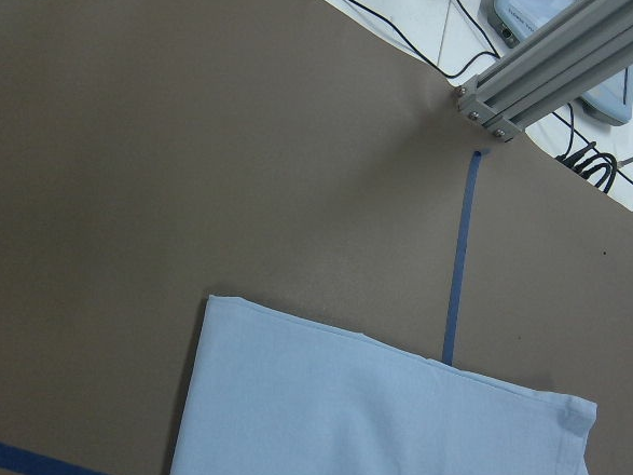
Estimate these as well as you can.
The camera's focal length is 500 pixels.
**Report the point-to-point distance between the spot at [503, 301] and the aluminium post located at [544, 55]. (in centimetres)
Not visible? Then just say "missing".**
20.3 centimeters

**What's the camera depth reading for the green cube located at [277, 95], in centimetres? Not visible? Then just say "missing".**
missing

